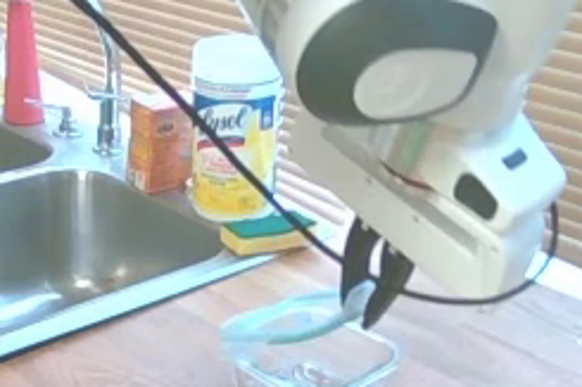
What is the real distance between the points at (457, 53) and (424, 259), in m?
0.195
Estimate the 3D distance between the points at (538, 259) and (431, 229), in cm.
7.2
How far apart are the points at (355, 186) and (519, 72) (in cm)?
16.5
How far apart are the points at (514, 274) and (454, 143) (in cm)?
9.1
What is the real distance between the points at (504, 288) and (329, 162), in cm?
15.9
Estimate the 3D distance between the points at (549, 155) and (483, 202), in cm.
5.8
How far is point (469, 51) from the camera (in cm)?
47.7
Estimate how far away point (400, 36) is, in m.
0.461
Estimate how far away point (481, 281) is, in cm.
61.4
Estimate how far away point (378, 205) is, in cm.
65.7
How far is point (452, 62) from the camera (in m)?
0.480
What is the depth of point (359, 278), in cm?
71.8
